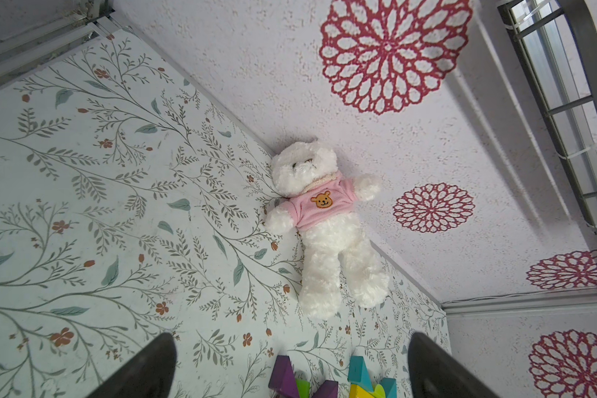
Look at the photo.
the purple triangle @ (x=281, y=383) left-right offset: Left: 1.9 centimetres
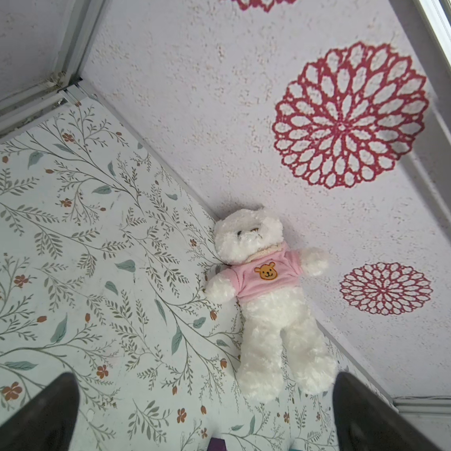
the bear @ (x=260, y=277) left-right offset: Right: 8.8 centimetres
